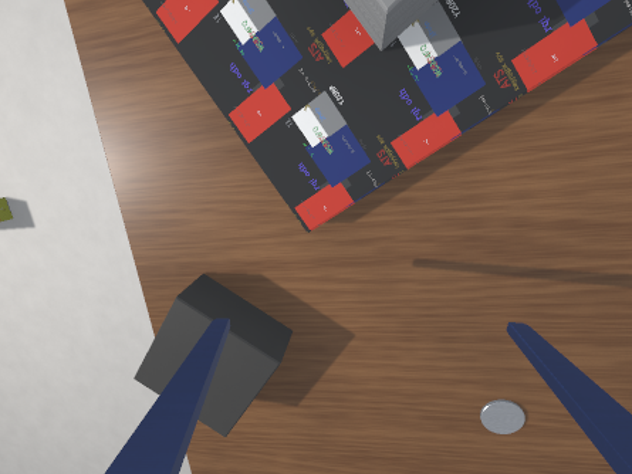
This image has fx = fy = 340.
- What's the z-distance of the book at <398, 95> from the camera?
A: 13.4 cm
B: 8.6 cm
- A
- Which is closer: pixel <17, 162>, pixel <604, 166>?
A: pixel <17, 162>
B: pixel <604, 166>
- B
- How far is pixel <17, 162> to the book at <398, 95>?
A: 116.5 cm
B: 241.0 cm
- A
